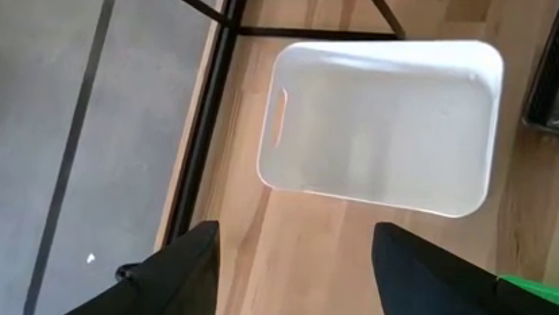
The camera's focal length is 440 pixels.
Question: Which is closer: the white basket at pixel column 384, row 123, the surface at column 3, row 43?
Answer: The white basket at pixel column 384, row 123 is closest.

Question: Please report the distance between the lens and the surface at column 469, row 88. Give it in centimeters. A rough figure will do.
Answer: Maybe 42 centimeters.

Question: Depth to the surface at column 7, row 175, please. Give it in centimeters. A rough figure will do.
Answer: That's 213 centimeters.

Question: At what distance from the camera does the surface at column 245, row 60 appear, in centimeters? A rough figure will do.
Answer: I'd say 53 centimeters.

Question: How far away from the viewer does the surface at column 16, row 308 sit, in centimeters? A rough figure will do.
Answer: The depth is 195 centimeters.

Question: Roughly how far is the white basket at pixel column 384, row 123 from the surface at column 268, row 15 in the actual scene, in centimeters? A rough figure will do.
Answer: It's about 20 centimeters.

